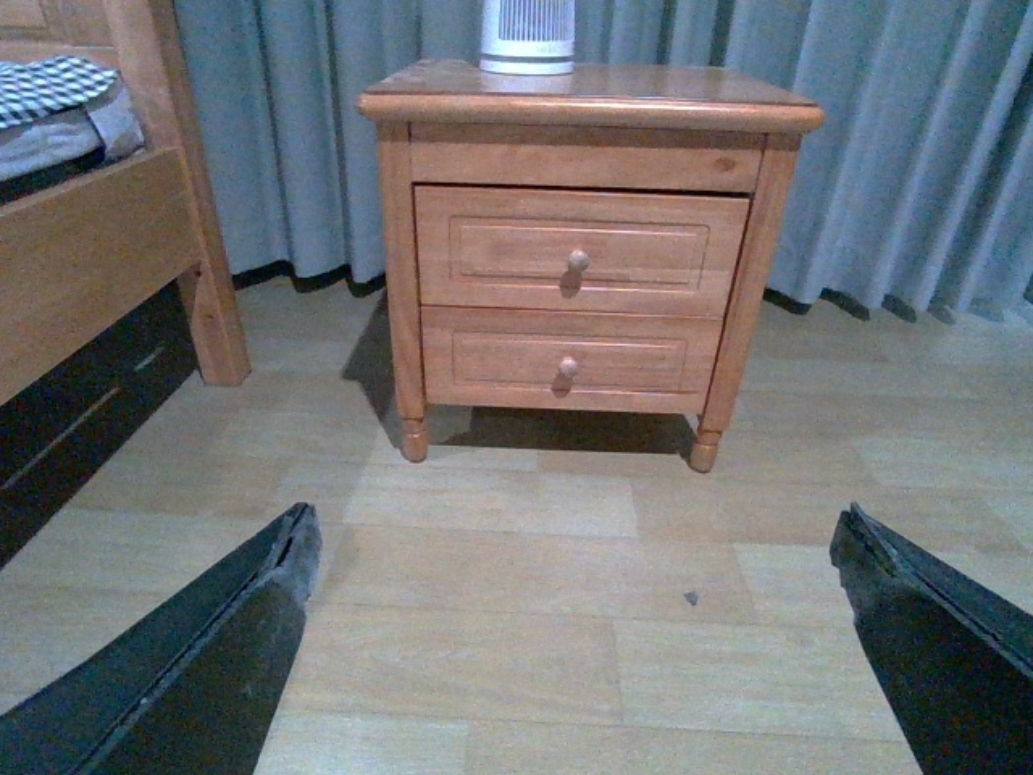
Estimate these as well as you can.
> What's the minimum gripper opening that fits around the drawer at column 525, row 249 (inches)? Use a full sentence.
The drawer at column 525, row 249 is approximately 5.4 inches in width.
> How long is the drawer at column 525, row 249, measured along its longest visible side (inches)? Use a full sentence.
The maximum extent of the drawer at column 525, row 249 is roughly 14.3 inches.
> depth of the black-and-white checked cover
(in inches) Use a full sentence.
From the lens, the black-and-white checked cover is about 27.0 inches away.
